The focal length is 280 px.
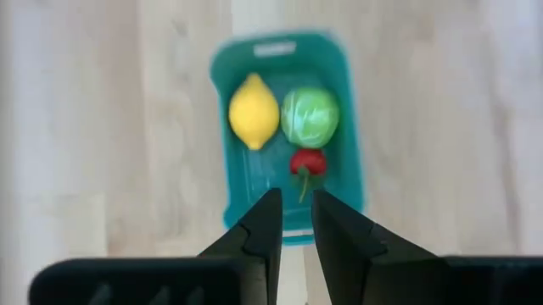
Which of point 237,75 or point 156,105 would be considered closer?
point 237,75

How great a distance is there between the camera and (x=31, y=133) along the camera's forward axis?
0.255m

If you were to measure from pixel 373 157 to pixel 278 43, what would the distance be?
4.93 inches

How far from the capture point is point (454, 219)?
0.778ft

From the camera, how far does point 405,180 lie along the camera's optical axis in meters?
0.240

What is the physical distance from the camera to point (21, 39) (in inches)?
10.11

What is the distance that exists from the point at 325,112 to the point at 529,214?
0.666 ft

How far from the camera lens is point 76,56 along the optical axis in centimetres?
25.5

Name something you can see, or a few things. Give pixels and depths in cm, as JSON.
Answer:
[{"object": "lemon", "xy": [254, 110], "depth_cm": 19.9}, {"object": "tub", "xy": [222, 101], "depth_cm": 21.0}]

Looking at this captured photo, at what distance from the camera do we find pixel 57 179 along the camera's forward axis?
253 mm

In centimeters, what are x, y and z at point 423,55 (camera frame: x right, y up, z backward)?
(13.3, 8.9, -24.1)

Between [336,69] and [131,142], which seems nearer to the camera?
[336,69]

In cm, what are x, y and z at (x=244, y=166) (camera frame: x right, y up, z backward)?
(-2.6, -1.0, -24.4)

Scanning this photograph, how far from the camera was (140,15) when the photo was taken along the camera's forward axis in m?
0.253

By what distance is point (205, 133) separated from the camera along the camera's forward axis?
0.248m

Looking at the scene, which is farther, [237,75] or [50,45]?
[50,45]

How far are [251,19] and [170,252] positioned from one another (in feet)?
0.738

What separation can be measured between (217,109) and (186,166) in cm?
5.9
